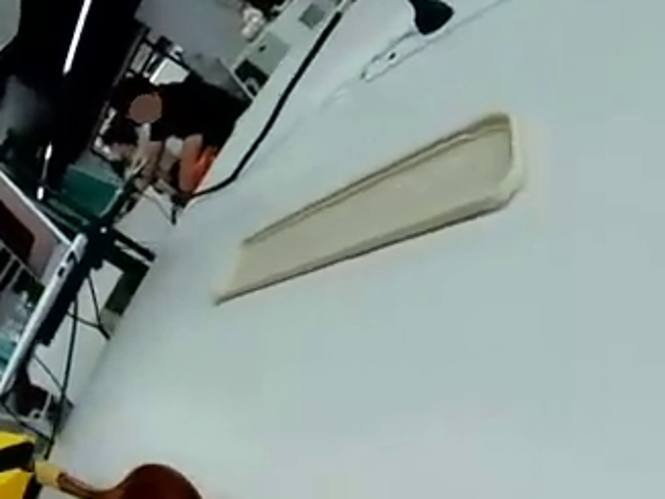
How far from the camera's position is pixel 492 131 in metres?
0.190

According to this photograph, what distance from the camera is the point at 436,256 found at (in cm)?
17.0

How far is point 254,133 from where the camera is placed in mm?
646

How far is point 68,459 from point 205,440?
1.035 ft

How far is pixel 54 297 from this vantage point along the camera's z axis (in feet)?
1.660

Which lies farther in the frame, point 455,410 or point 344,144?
point 344,144

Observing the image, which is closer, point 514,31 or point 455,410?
point 455,410

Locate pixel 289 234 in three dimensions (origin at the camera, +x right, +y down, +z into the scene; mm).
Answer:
(-29, -10, 295)

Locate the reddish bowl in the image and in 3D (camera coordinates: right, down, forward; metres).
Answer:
[158,497], at (-0.056, 0.084, 0.119)

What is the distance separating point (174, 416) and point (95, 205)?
1.691 meters

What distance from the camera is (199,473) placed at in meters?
0.187

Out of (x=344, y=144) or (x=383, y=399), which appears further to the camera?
(x=344, y=144)

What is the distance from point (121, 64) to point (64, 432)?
5.722 metres

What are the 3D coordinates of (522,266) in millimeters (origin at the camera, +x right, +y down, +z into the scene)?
(64, 3, 135)

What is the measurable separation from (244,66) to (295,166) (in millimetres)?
3428

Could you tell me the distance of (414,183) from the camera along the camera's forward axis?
0.710ft

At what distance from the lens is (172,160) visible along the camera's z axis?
93.38 inches

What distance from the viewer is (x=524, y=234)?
14.2 cm
